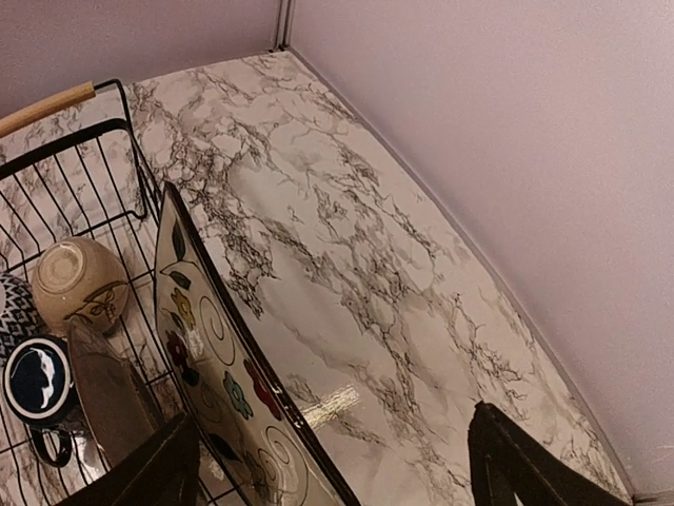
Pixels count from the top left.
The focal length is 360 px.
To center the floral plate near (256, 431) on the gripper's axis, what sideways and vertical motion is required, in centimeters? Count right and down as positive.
-4.5, 9.9
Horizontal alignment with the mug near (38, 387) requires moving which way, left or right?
left
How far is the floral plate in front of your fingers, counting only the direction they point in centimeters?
7.0
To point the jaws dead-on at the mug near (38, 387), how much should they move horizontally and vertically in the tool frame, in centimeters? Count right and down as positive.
-23.8, 10.8
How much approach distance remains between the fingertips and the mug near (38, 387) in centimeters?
8.6
